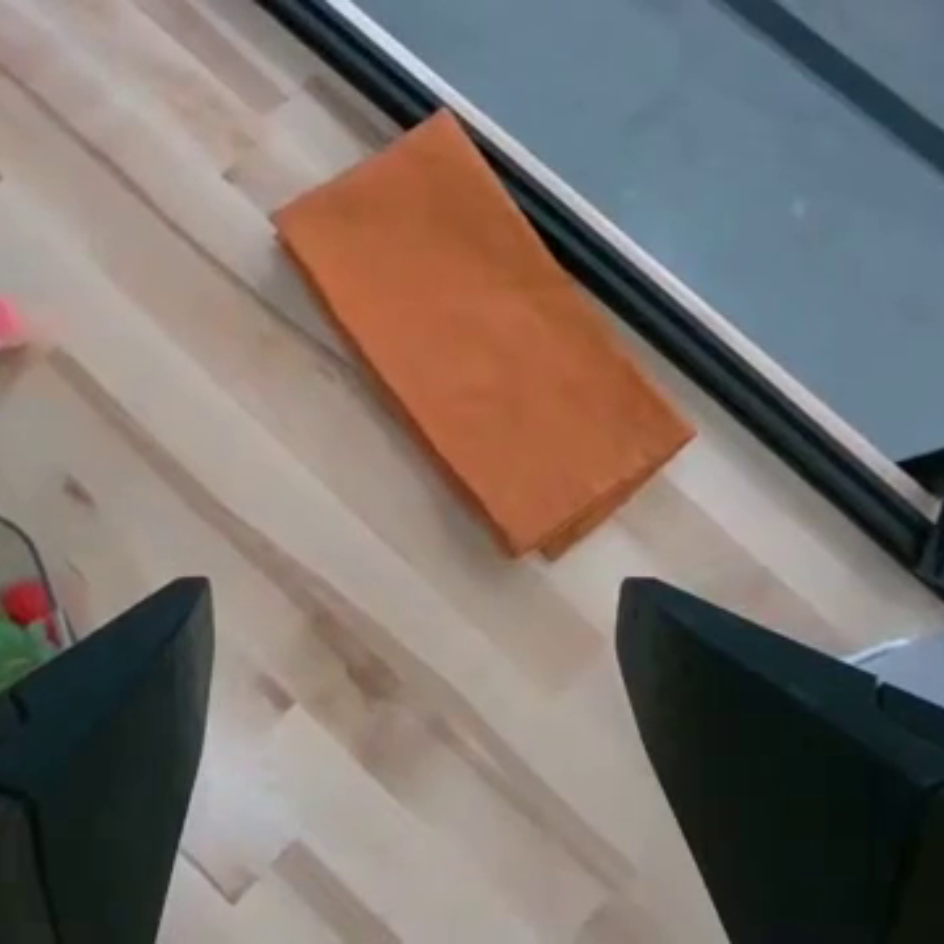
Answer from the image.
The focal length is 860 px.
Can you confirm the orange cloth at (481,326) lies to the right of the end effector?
yes
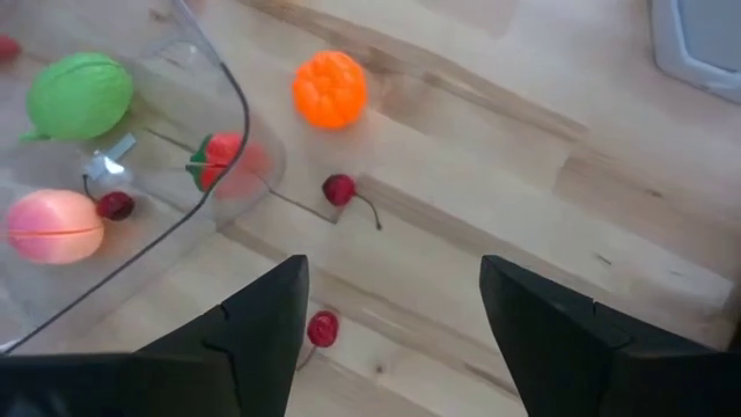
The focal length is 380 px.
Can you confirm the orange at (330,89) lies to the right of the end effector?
no
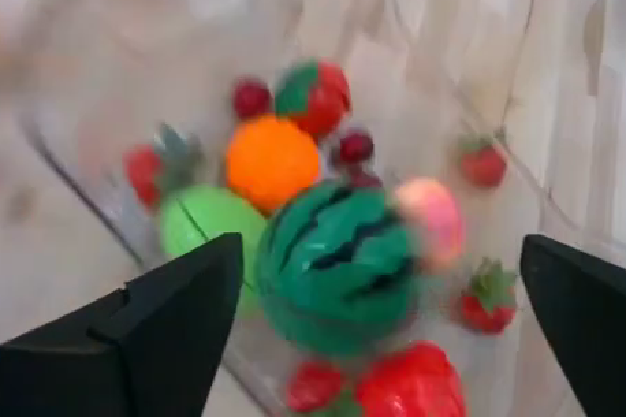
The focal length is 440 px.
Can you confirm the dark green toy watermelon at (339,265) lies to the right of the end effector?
no
